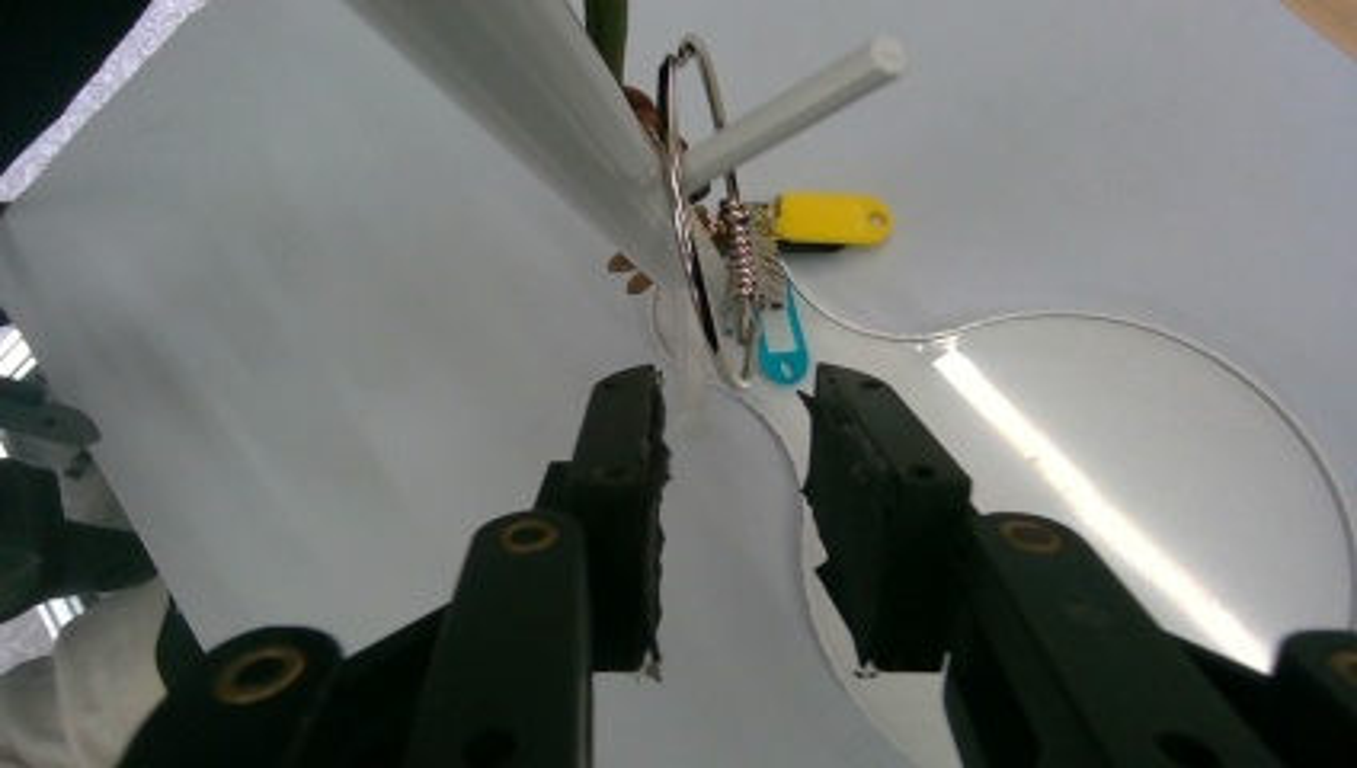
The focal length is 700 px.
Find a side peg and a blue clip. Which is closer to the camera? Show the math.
Side peg: at (792, 104), depth ≈ 11.9 cm
Blue clip: at (779, 350), depth ≈ 26.1 cm
Comparison: 11.9 < 26.1
Closer to the camera: side peg
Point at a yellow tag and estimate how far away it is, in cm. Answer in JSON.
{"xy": [830, 222], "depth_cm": 25.5}
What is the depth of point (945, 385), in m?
0.251
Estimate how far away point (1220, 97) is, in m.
0.240
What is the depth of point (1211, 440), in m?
0.230
